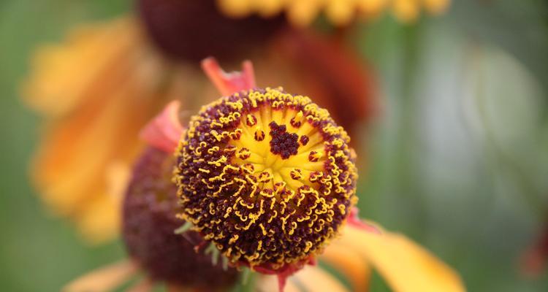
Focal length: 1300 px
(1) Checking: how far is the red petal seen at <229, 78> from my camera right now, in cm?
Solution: about 13.4 centimeters
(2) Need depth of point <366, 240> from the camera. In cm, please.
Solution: about 15.7 centimeters
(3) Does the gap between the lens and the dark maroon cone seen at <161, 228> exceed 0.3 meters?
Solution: nope
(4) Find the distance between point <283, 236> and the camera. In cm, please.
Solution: about 12.3 centimeters
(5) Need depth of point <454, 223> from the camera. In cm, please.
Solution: about 21.8 centimeters
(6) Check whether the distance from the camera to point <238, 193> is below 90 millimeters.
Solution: nope
